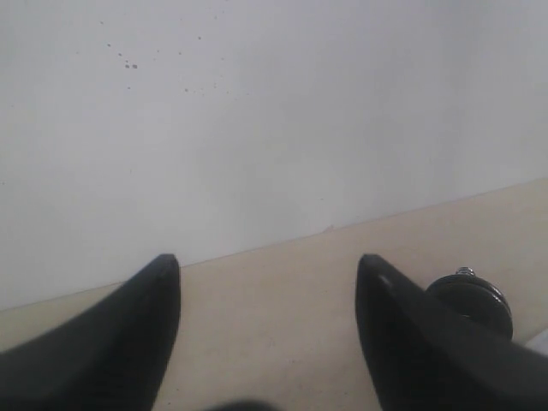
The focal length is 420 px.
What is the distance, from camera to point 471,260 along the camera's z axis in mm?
646

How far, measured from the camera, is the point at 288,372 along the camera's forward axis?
1.536ft

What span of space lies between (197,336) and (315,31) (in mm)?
447

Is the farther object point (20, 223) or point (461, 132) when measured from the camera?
point (461, 132)

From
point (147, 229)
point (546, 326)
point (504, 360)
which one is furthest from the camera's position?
point (147, 229)

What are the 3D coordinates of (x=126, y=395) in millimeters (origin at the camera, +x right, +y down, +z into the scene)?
(-30, 43, 88)

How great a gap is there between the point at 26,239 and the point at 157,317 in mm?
552

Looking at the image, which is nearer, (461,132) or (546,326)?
(546,326)

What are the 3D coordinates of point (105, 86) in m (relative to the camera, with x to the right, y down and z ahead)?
(-0.213, -0.128, 0.543)

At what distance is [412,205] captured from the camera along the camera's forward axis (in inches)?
31.59

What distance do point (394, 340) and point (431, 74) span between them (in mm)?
692

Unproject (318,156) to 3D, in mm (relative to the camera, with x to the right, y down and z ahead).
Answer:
(75, -50, 690)

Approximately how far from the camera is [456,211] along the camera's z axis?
0.80 meters

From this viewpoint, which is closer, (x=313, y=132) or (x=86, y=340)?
(x=86, y=340)

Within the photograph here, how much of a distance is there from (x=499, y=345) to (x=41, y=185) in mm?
586

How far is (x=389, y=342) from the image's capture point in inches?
3.91

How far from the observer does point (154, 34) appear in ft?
1.78

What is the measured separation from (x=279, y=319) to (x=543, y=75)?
0.67 meters

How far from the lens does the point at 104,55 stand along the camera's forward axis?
53.1 cm

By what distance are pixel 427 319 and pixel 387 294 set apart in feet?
0.05

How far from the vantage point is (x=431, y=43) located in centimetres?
68.5

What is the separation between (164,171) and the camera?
0.60 meters

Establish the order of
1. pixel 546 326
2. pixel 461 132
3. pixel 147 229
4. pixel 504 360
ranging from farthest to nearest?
pixel 461 132 > pixel 147 229 > pixel 546 326 > pixel 504 360
